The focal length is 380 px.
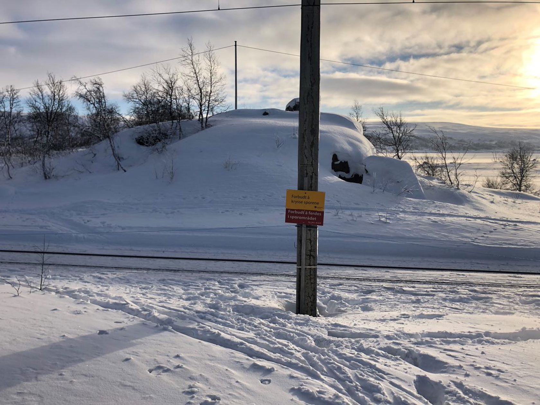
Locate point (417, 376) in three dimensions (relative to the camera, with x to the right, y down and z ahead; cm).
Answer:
(143, 169, 372)

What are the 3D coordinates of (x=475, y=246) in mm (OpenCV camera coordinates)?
(6157, 1324, 11477)

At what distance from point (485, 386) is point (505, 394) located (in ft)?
0.53

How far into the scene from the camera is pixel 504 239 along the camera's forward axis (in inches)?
476

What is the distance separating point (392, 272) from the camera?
352 inches

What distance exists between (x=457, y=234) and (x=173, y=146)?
16.5 m

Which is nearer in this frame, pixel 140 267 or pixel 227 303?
pixel 227 303

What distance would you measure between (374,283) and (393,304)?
4.30ft

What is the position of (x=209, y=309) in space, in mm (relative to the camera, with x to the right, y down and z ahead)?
(-867, 1530, 5484)

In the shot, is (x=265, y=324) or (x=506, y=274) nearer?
(x=265, y=324)

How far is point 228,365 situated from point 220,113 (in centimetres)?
3233

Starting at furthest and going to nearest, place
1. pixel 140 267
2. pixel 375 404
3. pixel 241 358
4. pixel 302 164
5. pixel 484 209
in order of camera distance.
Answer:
pixel 484 209, pixel 140 267, pixel 302 164, pixel 241 358, pixel 375 404

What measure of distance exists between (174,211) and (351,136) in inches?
546

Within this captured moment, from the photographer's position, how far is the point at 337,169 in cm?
2095

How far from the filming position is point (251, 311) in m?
5.56

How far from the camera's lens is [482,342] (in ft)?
15.1

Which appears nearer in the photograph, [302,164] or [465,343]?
[465,343]

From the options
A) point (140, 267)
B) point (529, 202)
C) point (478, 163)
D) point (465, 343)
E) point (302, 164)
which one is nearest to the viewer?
point (465, 343)

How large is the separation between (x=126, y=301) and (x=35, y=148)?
28.2 m

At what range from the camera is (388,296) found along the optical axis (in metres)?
7.13

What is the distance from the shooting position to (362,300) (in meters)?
6.86

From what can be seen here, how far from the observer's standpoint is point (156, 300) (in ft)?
19.4

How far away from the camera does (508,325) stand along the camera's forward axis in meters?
5.25
